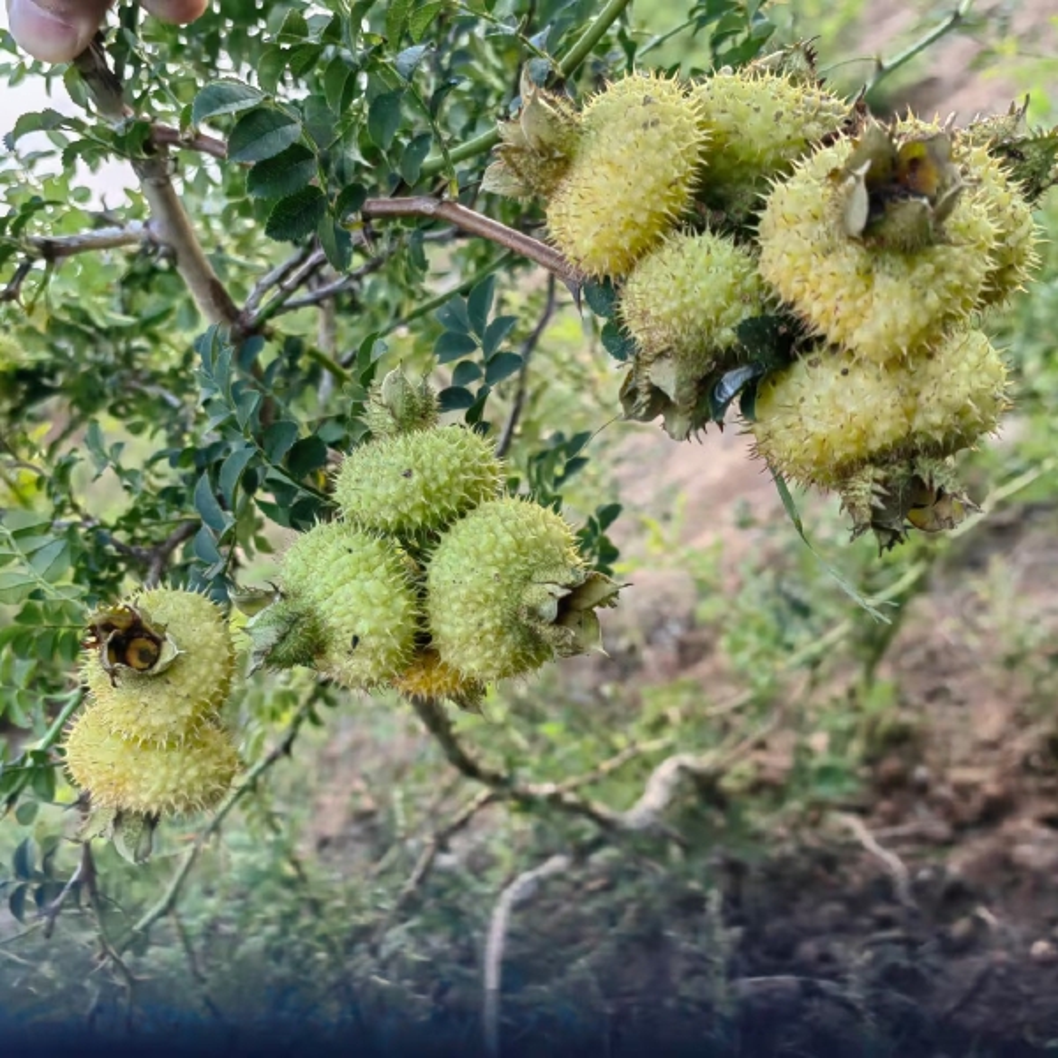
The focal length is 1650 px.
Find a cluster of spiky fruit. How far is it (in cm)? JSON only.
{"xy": [797, 268], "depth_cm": 24.3}
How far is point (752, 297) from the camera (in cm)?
25.4
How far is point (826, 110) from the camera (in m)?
0.266
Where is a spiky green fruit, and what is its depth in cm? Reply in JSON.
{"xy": [877, 409], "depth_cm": 24.4}
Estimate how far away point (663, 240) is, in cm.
26.3
